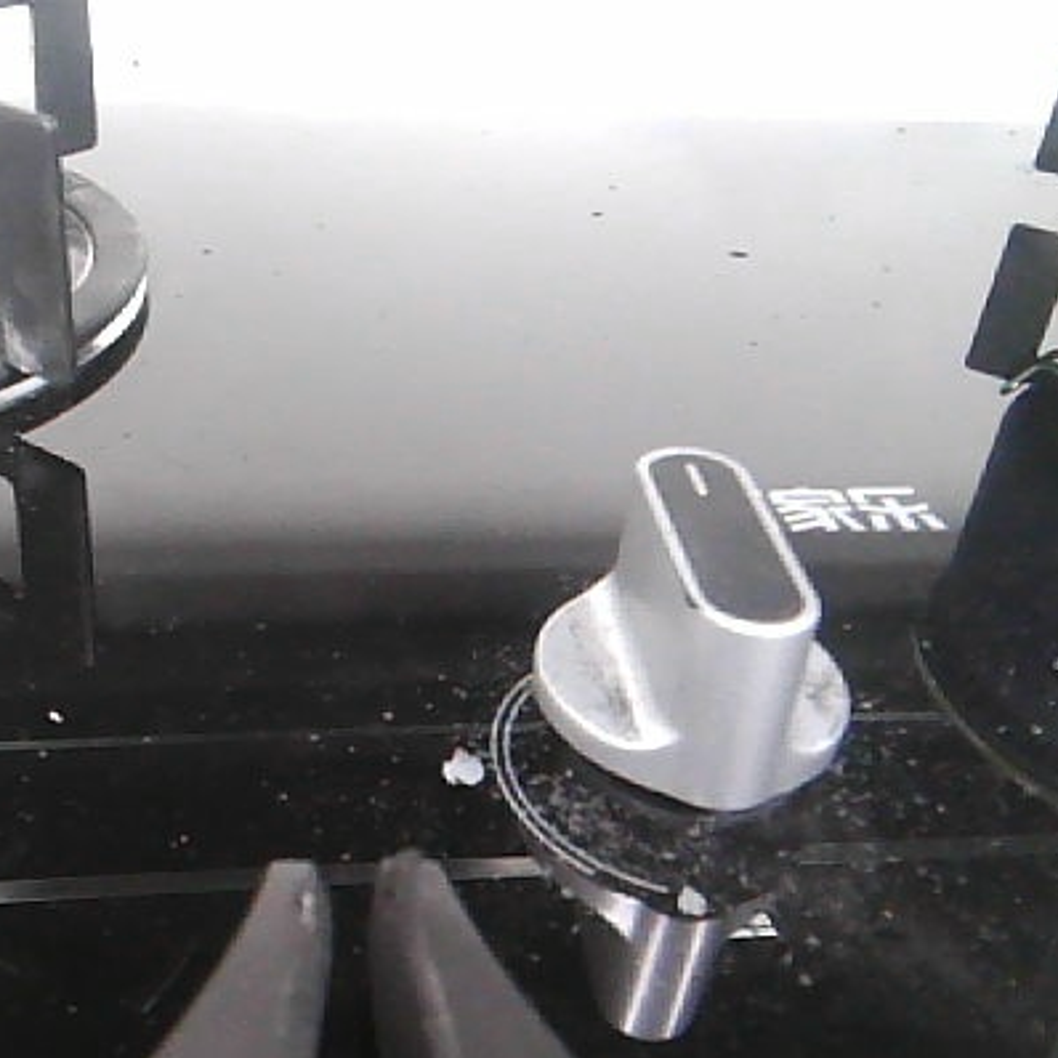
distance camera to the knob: 16.8 centimetres
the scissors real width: scissors not visible
